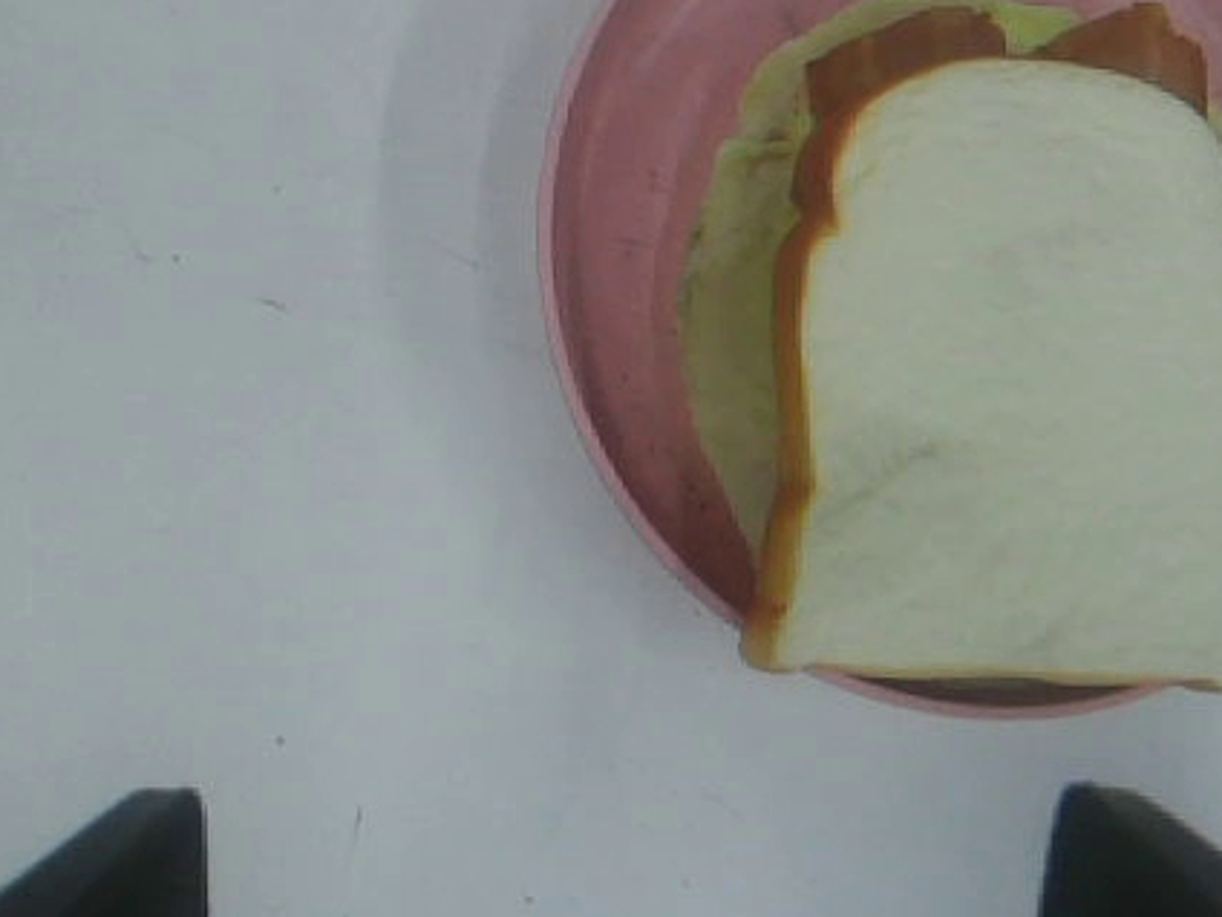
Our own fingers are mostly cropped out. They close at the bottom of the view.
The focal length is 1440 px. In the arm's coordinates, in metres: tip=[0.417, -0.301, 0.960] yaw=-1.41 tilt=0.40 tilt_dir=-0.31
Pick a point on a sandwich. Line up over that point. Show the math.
Sandwich: at (1021, 373)
Where the gripper would land: (430, 648)
Gap right in the picture ≈ 0.119 m
Gap up in the picture ≈ 0.061 m
Picture right, in the arm's axes = (cos(yaw), sin(yaw)) = (cos(-1.41), sin(-1.41)) = (0.160, -0.987)
Picture up, in the arm's axes = (-sin(yaw), cos(yaw)) = (0.987, 0.160)
Move = gap right × picture right + gap up × picture up = 0.119 × (0.160, -0.987) + 0.061 × (0.987, 0.160) = (0.079, -0.108) m
New position = tip + move = (0.417, -0.301) + (0.079, -0.108) = (0.496, -0.409) m
Distance to move = √(0.079² + (-0.108)²) = 0.134 m
Already lined up (within 0.02 m)? 0.134 ≥ 0.02, so no
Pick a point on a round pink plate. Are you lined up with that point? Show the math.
Round pink plate: at (632, 203)
Where the gripper would land: (430, 648)
Gap right in the picture ≈ 0.046 m
Gap up in the picture ≈ 0.103 m
Picture right, in the arm's axes = (cos(yaw), sin(yaw)) = (cos(-1.41), sin(-1.41)) = (0.160, -0.987)
Picture up, in the arm's axes = (-sin(yaw), cos(yaw)) = (0.987, 0.160)
Move = gap right × picture right + gap up × picture up = 0.046 × (0.160, -0.987) + 0.103 × (0.987, 0.160) = (0.109, -0.029) m
New position = tip + move = (0.417, -0.301) + (0.109, -0.029) = (0.526, -0.330) m
Distance to move = √(0.109² + (-0.029)²) = 0.113 m
Lined up (within 0.02 m)? 0.113 ≥ 0.02, so no
